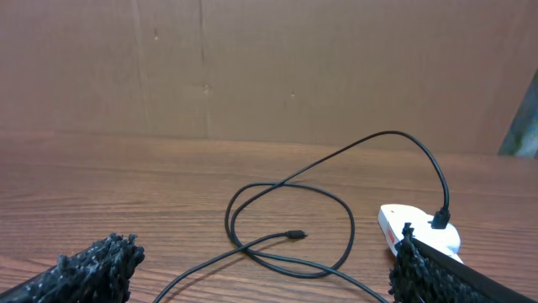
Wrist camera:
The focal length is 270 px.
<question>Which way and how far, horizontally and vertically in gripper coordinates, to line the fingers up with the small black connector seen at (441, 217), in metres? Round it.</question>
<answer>0.19 right and 0.11 down</answer>
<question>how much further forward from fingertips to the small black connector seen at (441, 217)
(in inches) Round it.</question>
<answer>6</answer>
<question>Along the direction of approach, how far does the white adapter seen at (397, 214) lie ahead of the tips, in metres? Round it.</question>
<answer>0.22</answer>
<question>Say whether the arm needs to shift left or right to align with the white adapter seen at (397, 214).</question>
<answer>right</answer>
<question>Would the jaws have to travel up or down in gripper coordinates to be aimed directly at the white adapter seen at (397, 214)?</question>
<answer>down</answer>
